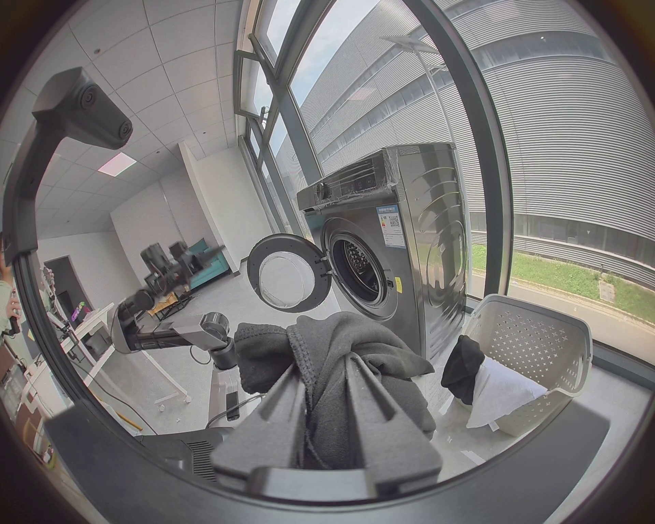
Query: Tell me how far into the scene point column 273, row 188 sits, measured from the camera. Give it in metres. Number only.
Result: 3.483
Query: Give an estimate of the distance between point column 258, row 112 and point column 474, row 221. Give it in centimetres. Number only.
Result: 331.7
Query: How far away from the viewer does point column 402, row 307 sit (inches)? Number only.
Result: 20.6
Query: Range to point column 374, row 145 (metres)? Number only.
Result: 0.938
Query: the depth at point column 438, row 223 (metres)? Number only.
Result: 0.455
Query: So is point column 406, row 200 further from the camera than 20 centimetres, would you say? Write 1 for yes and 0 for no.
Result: 1
